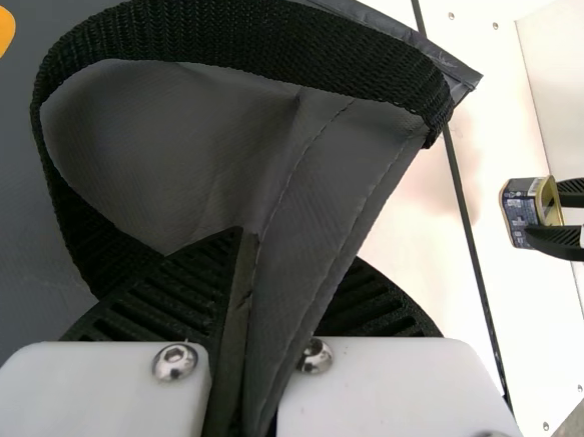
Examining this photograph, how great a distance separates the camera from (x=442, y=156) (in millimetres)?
548

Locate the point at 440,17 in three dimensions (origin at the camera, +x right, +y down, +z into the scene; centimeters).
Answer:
(23.0, -31.2, 59.0)

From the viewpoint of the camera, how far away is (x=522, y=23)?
0.725 meters

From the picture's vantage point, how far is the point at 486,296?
1.845ft

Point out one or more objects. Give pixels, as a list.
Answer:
- black handle (243, 31)

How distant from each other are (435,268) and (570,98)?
0.453m

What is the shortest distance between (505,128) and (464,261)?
0.268 metres

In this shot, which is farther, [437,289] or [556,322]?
[556,322]

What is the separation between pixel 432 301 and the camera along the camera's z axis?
498 mm

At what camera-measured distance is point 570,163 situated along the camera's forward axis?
0.699 meters

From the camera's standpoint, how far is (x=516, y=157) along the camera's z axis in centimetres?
65.9

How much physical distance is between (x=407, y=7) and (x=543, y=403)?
2.085 feet

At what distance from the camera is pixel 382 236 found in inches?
18.30

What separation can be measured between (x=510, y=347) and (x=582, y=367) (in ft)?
0.771

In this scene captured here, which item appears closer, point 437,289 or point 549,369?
point 437,289

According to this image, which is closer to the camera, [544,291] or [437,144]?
[437,144]

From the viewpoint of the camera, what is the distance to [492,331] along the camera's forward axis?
561mm

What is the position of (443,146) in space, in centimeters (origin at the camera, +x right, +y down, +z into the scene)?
(21.6, -10.3, 55.2)
